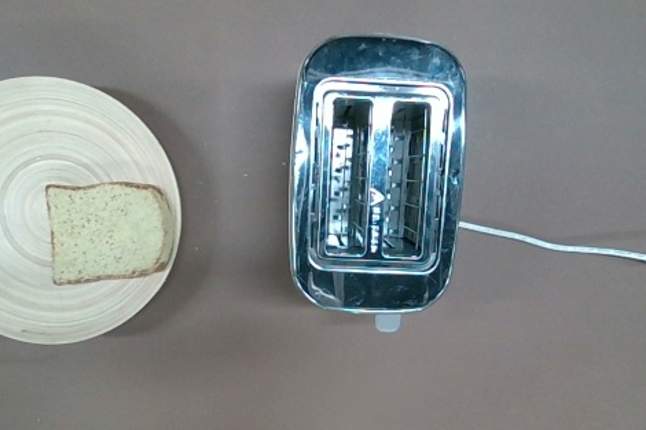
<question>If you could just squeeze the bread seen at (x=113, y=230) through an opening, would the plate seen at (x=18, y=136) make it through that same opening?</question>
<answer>no</answer>
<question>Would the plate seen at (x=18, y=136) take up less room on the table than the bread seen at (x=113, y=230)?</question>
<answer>no</answer>
